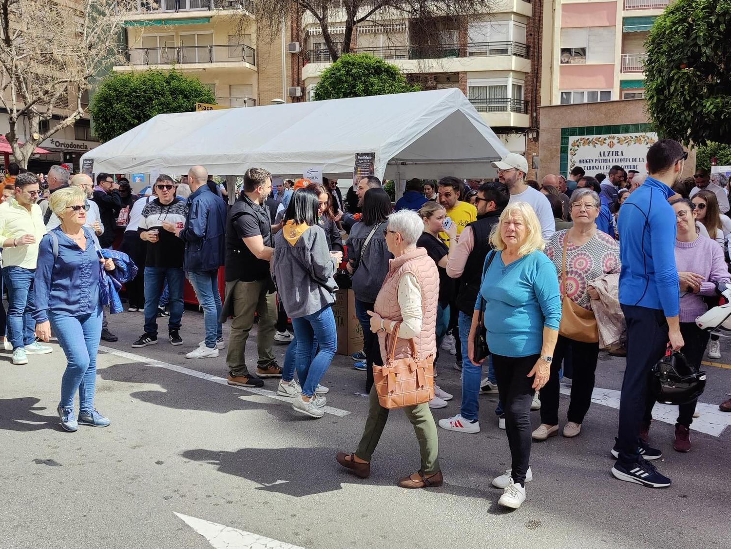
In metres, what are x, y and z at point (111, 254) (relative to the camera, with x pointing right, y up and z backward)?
(-1.96, 0.15, -5.57)

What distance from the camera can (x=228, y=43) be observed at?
39735 millimetres

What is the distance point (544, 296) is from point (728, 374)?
12.7ft

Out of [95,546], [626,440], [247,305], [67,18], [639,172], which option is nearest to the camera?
[95,546]

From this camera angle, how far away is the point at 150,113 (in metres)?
34.0

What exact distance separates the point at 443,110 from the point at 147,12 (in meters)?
35.2

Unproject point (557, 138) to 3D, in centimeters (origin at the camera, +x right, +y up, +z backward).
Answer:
(530, 374, -1951)

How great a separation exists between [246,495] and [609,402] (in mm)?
3201

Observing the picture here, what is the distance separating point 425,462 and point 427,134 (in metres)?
8.07

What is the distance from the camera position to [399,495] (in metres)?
4.12

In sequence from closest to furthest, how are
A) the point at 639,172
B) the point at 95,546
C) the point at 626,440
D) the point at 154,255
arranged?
1. the point at 95,546
2. the point at 626,440
3. the point at 154,255
4. the point at 639,172

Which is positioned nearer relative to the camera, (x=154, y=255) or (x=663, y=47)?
(x=154, y=255)

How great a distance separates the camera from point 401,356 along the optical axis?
165 inches

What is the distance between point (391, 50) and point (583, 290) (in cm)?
3196

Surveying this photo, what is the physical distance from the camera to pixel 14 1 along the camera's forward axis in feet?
68.9

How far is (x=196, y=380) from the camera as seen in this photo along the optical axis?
21.3 ft

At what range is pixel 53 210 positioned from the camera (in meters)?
4.99

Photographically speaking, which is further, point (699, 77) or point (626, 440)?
point (699, 77)

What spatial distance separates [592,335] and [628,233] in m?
0.94

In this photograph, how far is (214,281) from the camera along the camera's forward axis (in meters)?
7.56

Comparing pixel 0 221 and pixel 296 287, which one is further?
pixel 0 221

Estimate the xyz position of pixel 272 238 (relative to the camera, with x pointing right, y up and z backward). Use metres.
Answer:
(-0.90, 0.34, -6.89)

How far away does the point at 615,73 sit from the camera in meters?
32.6
